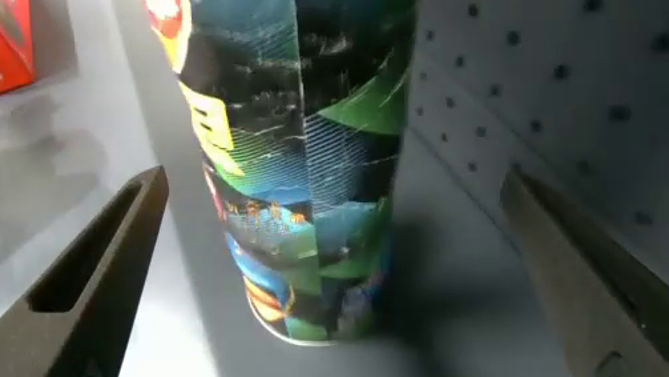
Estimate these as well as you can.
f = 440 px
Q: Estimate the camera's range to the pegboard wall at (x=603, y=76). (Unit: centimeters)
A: 14.0 cm
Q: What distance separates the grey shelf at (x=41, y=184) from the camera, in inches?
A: 11.0 in
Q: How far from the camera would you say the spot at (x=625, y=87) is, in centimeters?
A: 13.6 cm
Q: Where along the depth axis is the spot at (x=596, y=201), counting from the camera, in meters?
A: 0.166 m
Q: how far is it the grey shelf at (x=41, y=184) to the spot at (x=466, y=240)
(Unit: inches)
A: 10.4 in
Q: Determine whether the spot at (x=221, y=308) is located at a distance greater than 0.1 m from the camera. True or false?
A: true
